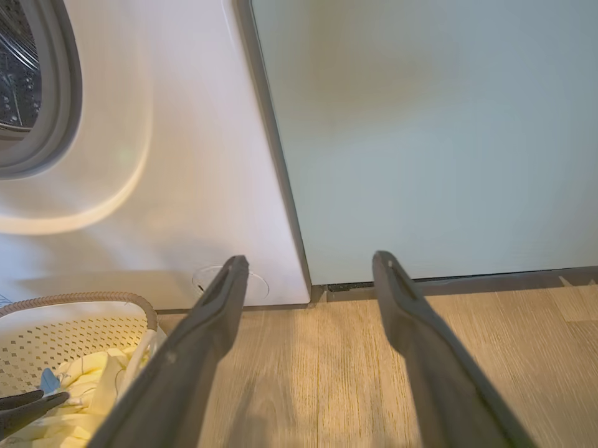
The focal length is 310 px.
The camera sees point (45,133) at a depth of 30.2 centimetres.
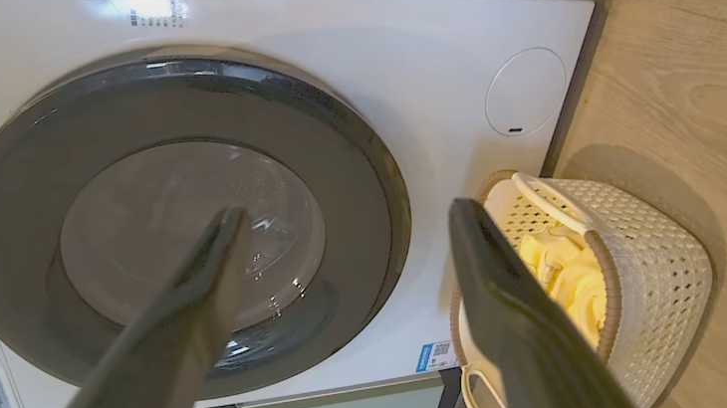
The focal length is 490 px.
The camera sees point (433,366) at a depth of 81.7 centimetres.
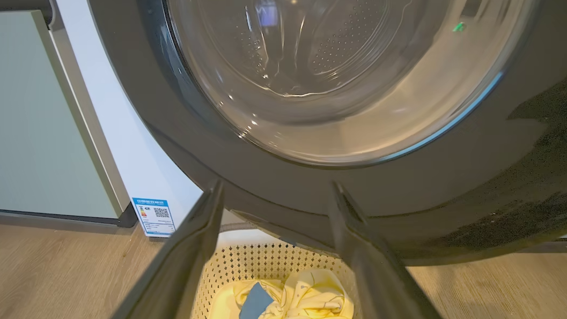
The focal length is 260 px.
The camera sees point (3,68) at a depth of 32.4 centimetres.
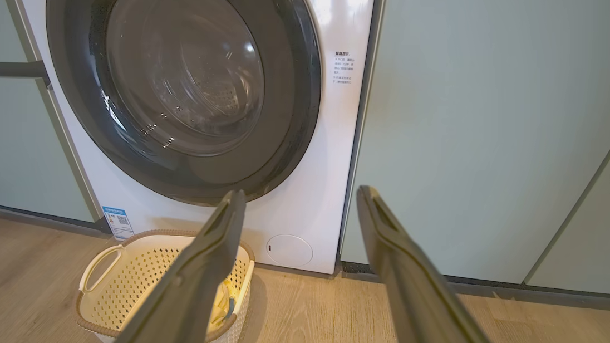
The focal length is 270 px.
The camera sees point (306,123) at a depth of 42.8 centimetres.
